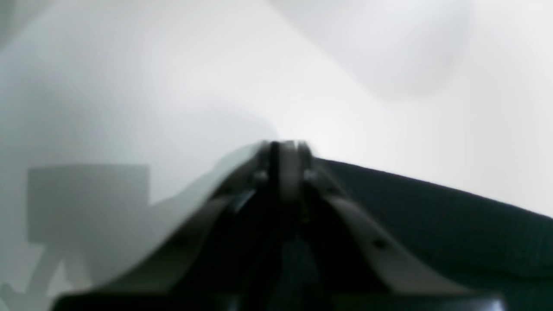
Of the pair the spot at pixel (75, 203) and the spot at pixel (416, 129), the one farther out is the spot at pixel (416, 129).
The range from the camera to the spot at pixel (124, 161) is 11.5 cm.
Seen from the camera, the spot at pixel (124, 251) lies at a depth of 11.4 cm.
The scene depth at the spot at pixel (224, 106) is 12.3 cm.
The distance from the camera to the spot at pixel (168, 23) comes out to 11.9 cm.
The 3D distance between the spot at pixel (124, 251) and the spot at pixel (224, 106) comes to 8.7 cm.
From the lens, the spot at pixel (283, 90) is about 12.9 cm away.
